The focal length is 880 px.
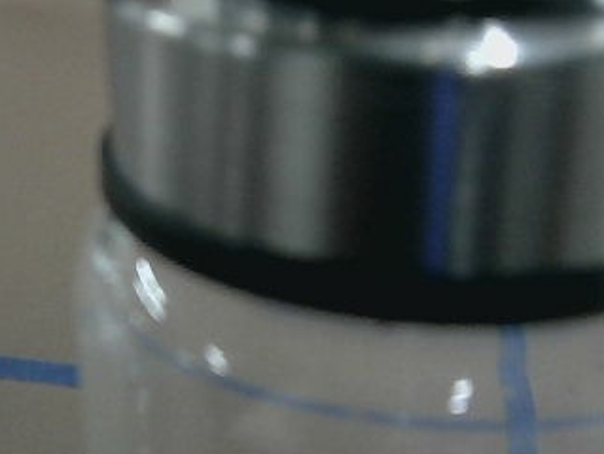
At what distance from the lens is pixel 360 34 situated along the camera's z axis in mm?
237

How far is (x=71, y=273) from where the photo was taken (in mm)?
323

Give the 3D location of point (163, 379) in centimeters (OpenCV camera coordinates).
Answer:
(-3.8, 4.2, 24.3)

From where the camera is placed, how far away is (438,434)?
0.231m

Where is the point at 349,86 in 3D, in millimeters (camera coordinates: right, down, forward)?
(12, -37, 229)

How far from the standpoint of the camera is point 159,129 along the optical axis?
26.9 centimetres

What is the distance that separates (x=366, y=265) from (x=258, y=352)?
3.8 centimetres

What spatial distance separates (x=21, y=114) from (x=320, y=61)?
261mm

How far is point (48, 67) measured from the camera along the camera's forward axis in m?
0.502

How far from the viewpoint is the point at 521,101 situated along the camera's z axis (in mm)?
247

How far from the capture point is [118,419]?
24.7cm

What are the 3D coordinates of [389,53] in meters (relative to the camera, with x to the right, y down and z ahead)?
(0.023, -0.046, 0.230)

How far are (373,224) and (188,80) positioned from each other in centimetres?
6.9

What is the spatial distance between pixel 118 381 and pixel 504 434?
0.108 metres

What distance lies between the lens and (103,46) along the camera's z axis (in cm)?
53.7

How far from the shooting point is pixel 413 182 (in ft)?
0.780

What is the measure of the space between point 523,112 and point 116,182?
0.150 meters
